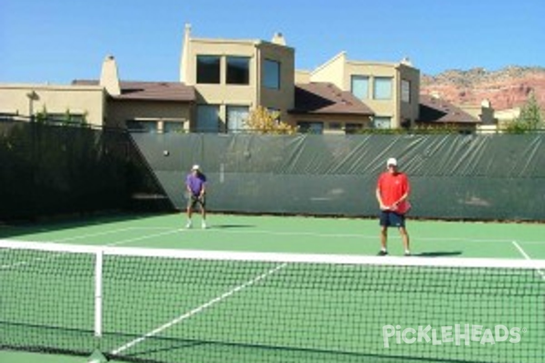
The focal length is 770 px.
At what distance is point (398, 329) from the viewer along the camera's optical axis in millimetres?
6766

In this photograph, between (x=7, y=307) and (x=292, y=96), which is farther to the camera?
(x=292, y=96)

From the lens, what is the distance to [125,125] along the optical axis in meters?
33.1

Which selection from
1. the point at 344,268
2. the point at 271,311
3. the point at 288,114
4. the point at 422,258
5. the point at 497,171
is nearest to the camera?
the point at 422,258

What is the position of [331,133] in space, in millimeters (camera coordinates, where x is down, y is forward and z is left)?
(-1433, 22781, -1742)

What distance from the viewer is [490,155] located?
19.2 meters

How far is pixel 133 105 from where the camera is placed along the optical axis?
33.3 metres

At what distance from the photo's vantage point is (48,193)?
18.0 m

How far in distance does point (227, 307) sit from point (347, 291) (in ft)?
5.28

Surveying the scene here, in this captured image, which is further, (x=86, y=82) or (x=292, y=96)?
(x=86, y=82)

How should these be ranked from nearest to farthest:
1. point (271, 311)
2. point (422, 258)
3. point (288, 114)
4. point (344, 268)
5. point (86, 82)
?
point (422, 258) → point (271, 311) → point (344, 268) → point (288, 114) → point (86, 82)

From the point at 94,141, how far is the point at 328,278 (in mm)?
12449

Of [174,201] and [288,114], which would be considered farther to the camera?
[288,114]

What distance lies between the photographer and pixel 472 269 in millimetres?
9844

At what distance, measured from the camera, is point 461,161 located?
19.4 metres

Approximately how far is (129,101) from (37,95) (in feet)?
12.8

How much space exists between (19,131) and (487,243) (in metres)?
10.2

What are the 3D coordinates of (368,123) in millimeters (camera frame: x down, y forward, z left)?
(-3007, 39938, -4965)

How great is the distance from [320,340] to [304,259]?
2.86 ft

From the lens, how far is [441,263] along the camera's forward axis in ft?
18.3

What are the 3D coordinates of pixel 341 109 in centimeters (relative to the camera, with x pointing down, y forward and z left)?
(-362, 3847, -344)

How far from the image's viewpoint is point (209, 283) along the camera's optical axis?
8.89 m

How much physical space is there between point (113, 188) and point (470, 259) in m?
16.7
